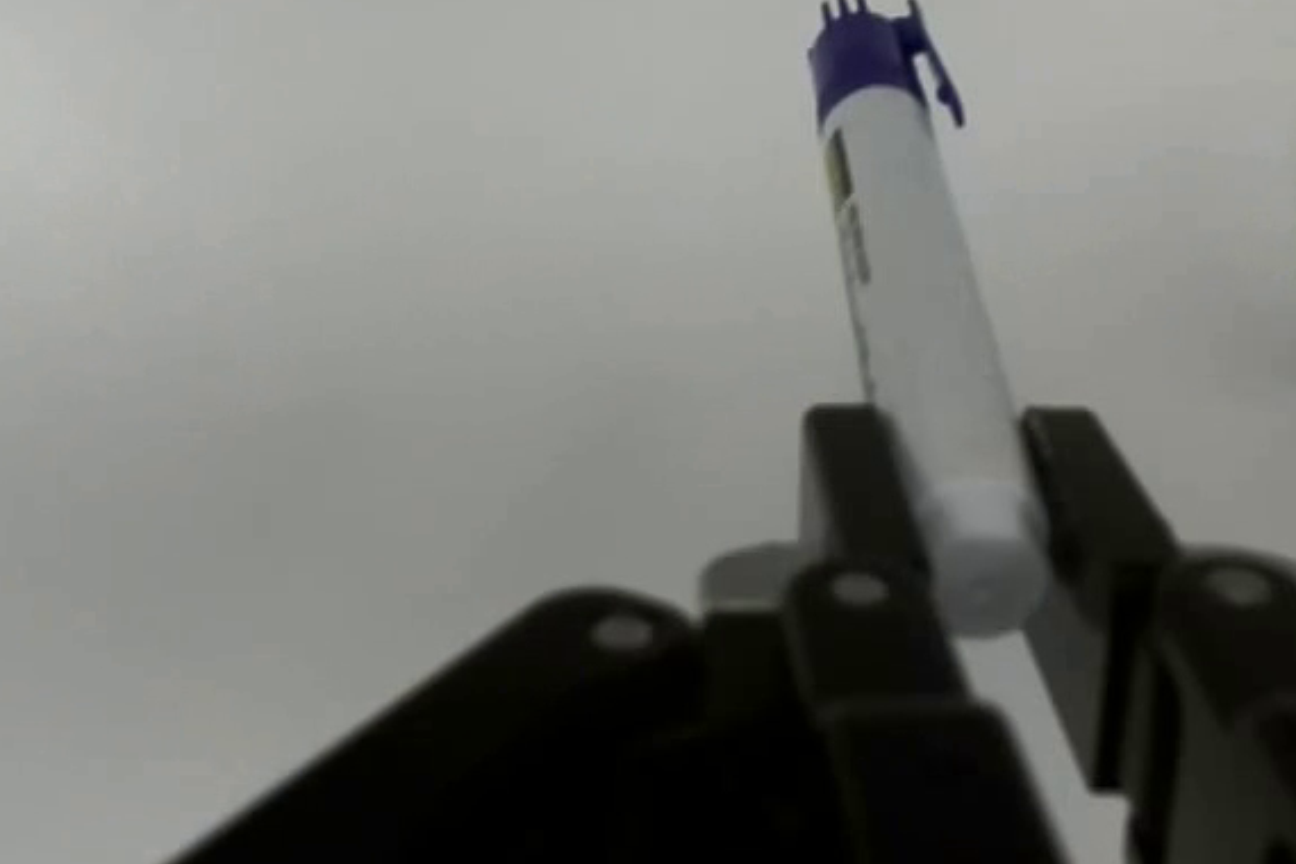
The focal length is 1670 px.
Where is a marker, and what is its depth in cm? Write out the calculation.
Pixel: (931, 362)
Opposite edges: (853, 327), (980, 302)
Apparent span = sqrt((980 - 853)^2 + (327 - 302)^2) = 129 px
Actual span ≈ 1.4 cm
Depth = focal length * actual span / apparent span = 1670 * 1.4 / 129 = 18.1 cm
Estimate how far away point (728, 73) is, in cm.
41.6
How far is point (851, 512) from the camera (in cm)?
14.4
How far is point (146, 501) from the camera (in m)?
0.427
